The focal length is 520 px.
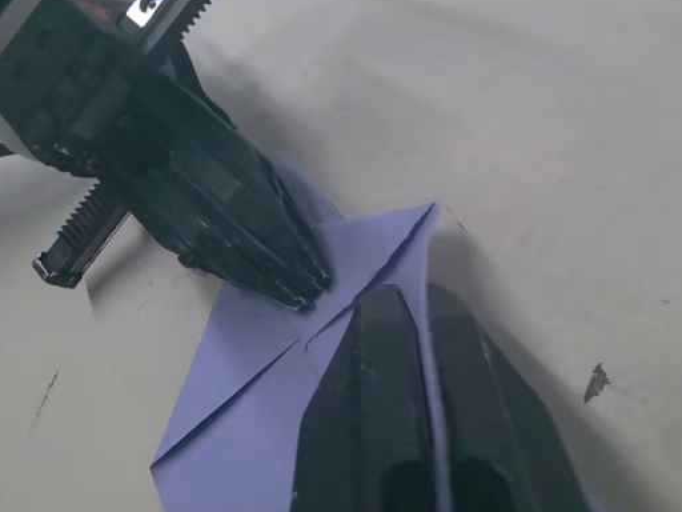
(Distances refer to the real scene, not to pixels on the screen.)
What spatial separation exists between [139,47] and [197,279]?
0.207 ft

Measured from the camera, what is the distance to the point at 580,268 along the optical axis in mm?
97

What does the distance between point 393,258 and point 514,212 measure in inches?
1.09

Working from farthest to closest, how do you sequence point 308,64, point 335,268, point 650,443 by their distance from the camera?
point 308,64, point 335,268, point 650,443

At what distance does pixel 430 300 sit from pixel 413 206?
3.5 cm

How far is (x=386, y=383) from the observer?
6.9cm

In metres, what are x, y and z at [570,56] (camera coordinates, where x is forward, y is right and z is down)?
(0.125, 0.057, -0.049)

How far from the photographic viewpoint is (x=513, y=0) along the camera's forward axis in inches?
5.76

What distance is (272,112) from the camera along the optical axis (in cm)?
17.8

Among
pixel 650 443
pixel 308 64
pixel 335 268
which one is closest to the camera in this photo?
pixel 650 443

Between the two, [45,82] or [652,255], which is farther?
[45,82]

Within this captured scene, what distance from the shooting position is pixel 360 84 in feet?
0.530

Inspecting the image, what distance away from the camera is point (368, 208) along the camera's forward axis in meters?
0.125

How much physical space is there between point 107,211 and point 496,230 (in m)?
0.110

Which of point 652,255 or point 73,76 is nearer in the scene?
point 652,255

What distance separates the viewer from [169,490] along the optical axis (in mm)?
117

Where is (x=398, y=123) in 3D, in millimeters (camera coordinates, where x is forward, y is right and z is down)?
(143, 16, -37)

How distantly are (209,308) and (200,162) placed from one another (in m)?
0.038

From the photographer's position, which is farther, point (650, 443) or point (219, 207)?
point (219, 207)

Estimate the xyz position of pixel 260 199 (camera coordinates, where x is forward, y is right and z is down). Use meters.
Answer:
(0.118, -0.018, -0.013)

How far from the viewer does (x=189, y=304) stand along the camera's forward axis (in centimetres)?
14.6

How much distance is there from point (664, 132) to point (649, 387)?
0.176ft

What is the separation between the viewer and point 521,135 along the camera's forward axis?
12.0 centimetres
